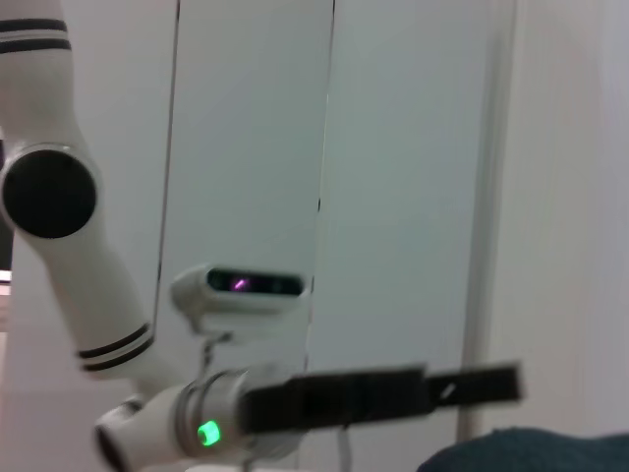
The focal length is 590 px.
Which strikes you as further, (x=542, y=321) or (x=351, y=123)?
(x=351, y=123)

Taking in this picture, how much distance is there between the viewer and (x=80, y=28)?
4.249 ft

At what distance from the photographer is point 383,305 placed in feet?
4.38

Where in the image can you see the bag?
[531, 452]

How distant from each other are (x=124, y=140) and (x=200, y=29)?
0.29m

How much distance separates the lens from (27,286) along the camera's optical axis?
51.22 inches

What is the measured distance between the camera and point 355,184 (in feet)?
4.39

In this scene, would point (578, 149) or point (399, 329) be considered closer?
point (578, 149)

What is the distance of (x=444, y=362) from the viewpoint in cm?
133.0

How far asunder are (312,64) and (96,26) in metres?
0.47

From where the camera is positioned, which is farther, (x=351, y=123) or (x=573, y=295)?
(x=351, y=123)

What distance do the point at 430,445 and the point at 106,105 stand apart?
3.382 ft

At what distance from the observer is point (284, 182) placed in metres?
1.35

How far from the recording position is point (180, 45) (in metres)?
1.32

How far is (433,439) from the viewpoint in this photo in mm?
1325

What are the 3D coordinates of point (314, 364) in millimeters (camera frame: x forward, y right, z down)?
(1349, -14, 286)

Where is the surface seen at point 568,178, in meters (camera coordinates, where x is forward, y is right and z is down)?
(1.012, 0.417, -0.101)

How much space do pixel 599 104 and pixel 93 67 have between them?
3.314ft
